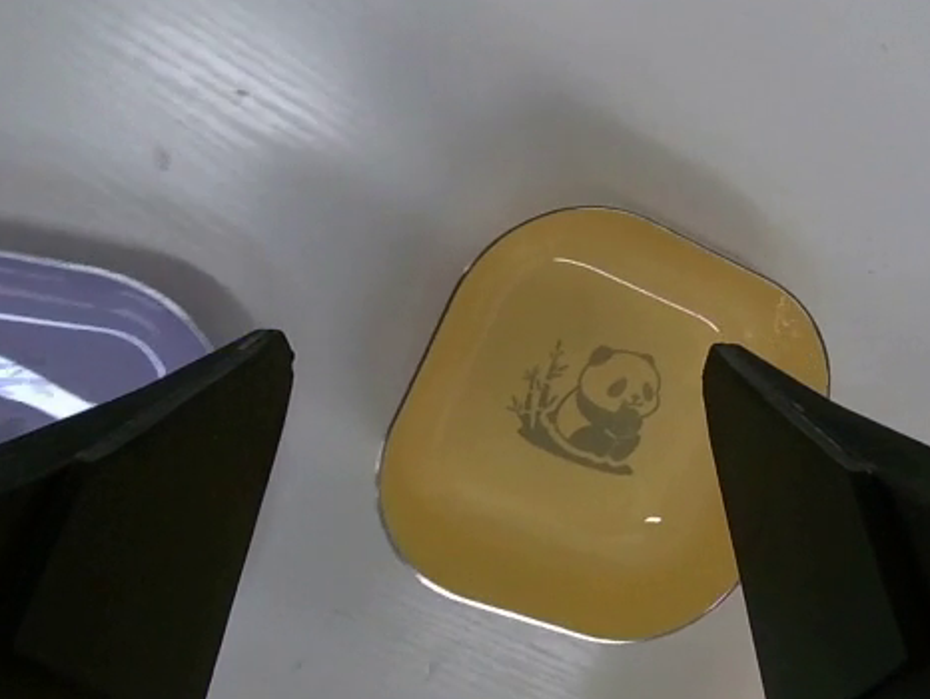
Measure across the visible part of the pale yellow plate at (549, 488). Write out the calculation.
Actual size ≈ 14.7 cm
Opposite edges: (513, 613), (686, 240)
Apparent size = √((686 − 513)² + (613 − 240)²) = 411 px
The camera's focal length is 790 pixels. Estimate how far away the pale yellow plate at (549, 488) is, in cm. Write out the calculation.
Distance = focal length × actual size / apparent size = 790 × 14.7 / 411 = 28.3 cm
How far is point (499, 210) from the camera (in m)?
0.278
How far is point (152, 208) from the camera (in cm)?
25.6
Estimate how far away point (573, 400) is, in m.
0.295
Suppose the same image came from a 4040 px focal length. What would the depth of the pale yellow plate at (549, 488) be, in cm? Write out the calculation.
Distance = focal length × actual size / apparent size = 4040 × 14.7 / 411 = 144.5 cm
